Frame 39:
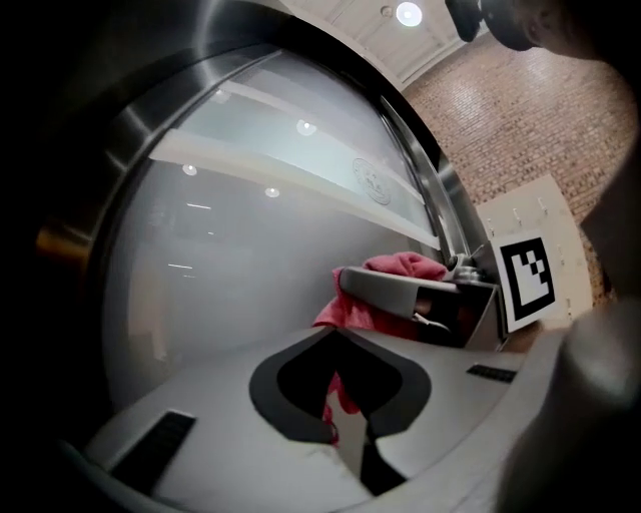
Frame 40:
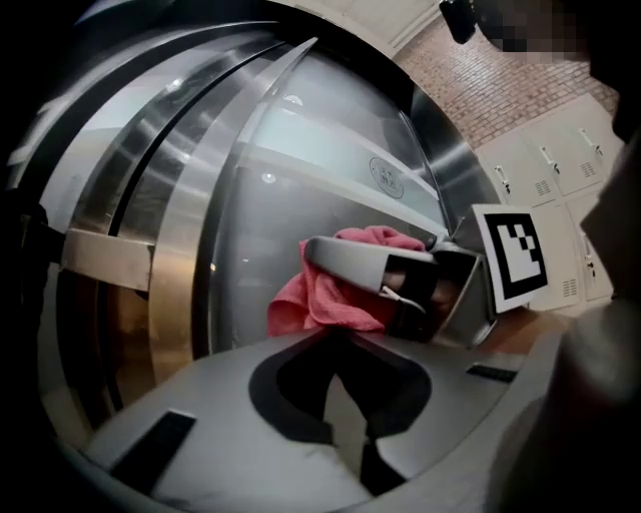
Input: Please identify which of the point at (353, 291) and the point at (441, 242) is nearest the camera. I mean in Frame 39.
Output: the point at (353, 291)
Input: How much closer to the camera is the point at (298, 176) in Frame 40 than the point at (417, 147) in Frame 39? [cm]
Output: 31.6 centimetres
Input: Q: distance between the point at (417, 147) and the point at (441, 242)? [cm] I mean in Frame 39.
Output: approximately 45.1 centimetres
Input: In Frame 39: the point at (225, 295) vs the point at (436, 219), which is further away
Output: the point at (436, 219)
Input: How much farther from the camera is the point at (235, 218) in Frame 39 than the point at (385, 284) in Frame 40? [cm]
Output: 11.1 centimetres
